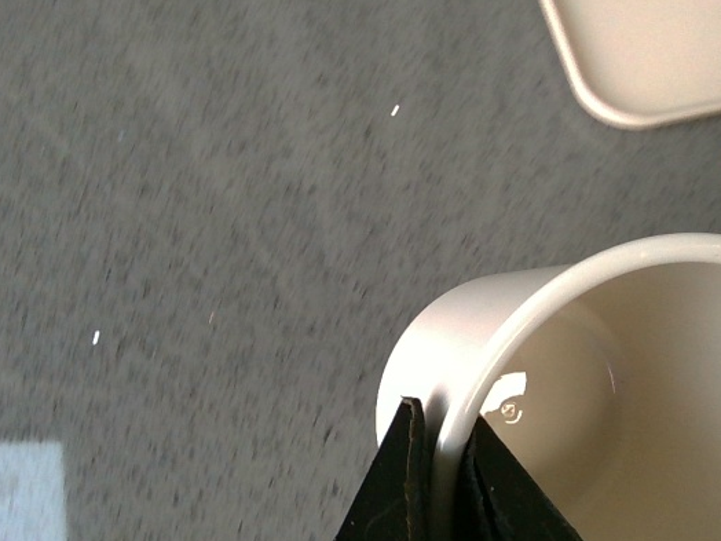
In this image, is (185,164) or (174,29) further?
(174,29)

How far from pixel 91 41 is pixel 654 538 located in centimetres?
36.6

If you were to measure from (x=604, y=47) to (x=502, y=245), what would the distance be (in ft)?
0.45

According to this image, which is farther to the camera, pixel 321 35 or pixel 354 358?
pixel 321 35

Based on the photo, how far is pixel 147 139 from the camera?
0.31m

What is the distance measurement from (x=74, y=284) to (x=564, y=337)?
0.771 feet

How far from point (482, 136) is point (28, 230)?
242 millimetres

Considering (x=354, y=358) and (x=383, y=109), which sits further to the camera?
(x=383, y=109)

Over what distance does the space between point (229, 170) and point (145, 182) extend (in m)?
0.04

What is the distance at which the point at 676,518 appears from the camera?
0.13 meters

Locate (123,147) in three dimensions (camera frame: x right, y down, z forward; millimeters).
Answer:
(-128, -66, 305)

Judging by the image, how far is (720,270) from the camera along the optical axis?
0.09m

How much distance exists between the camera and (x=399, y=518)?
6.7 centimetres

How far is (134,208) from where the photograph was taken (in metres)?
0.29

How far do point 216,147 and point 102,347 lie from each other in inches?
4.64

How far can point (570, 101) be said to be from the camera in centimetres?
29.6

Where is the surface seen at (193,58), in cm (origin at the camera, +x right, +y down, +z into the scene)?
(-9.5, -12.0, 32.3)

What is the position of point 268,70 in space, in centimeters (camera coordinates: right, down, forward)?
(-5.1, -11.1, 31.6)

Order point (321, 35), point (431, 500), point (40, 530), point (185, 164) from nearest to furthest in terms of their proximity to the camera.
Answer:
point (431, 500)
point (40, 530)
point (185, 164)
point (321, 35)

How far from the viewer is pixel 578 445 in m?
0.16

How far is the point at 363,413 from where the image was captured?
0.25 meters

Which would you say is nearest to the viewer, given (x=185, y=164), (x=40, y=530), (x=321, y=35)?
(x=40, y=530)

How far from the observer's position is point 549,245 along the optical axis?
10.60 inches
